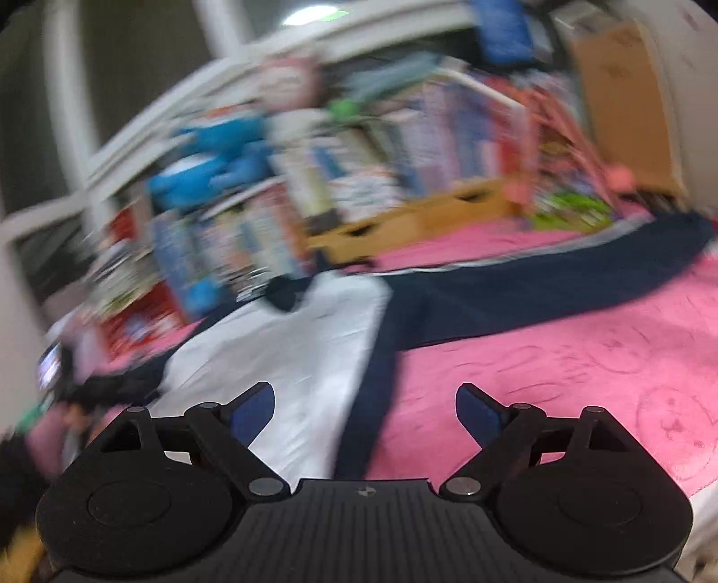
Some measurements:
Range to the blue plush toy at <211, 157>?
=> around 65.6 cm
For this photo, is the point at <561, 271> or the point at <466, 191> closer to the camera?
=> the point at <561, 271>
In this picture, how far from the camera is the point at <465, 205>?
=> around 62.1 cm
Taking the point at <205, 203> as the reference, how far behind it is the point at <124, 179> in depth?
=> around 12.1 cm
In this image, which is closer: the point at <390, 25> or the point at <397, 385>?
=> the point at <397, 385>
